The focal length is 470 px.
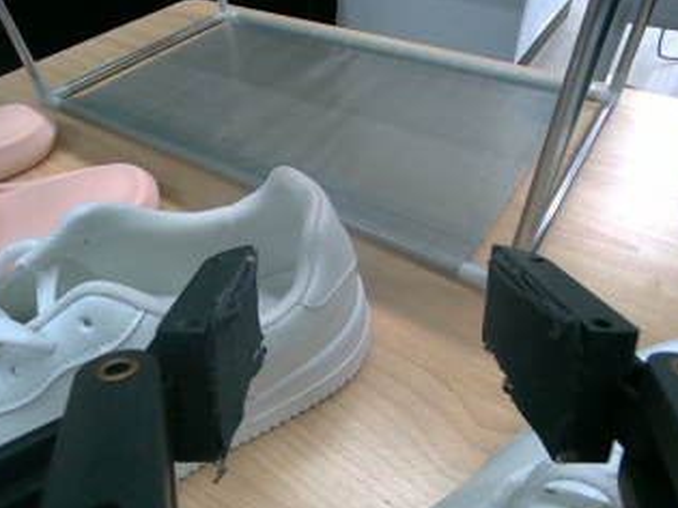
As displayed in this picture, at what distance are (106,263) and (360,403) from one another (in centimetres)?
13.7

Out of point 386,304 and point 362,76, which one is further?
point 362,76

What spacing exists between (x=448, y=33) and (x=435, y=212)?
1.601 m

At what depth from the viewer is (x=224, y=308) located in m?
0.079

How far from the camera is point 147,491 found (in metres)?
0.046

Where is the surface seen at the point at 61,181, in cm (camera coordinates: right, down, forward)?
(-19.8, -5.1, 32.8)

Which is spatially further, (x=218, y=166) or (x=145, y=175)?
(x=218, y=166)

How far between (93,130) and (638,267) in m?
0.454

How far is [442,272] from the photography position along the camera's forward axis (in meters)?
0.290

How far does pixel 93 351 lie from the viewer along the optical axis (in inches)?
6.22

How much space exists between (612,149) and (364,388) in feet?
0.922

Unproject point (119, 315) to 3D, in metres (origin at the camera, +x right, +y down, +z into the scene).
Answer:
(-0.075, 0.021, 0.158)

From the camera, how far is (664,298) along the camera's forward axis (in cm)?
27.0

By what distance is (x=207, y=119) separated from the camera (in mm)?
428

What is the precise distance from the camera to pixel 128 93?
47.1cm

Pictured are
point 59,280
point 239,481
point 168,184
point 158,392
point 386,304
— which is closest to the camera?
point 158,392

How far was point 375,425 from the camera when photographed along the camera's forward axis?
226 mm

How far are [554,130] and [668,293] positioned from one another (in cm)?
14.7

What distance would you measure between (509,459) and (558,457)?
8.1 centimetres

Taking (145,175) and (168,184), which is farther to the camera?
(168,184)

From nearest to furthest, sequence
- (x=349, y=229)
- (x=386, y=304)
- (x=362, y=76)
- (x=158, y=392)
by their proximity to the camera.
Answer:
(x=158, y=392) < (x=386, y=304) < (x=349, y=229) < (x=362, y=76)

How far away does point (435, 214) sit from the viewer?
1.061 feet

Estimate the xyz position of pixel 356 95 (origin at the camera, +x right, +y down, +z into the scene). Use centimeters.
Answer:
(1.6, -15.0, 44.2)
